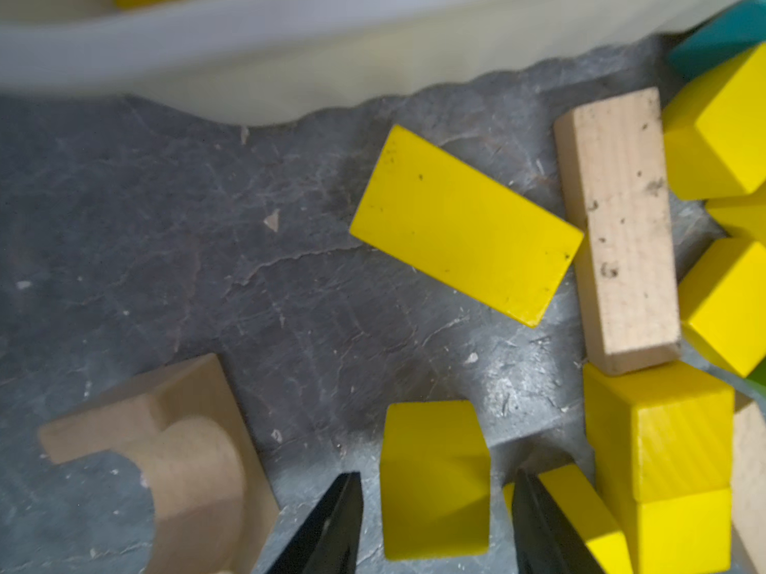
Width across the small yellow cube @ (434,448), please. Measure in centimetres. About 2.8 centimetres.
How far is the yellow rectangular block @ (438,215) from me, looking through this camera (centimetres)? About 9.4 centimetres.
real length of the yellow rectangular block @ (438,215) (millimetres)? About 59 millimetres.
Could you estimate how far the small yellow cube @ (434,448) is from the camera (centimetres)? About 9.0 centimetres.
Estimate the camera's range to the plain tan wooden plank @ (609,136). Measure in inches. About 3.7 inches.
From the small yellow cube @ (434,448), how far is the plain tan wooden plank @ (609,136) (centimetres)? About 9.2 centimetres.
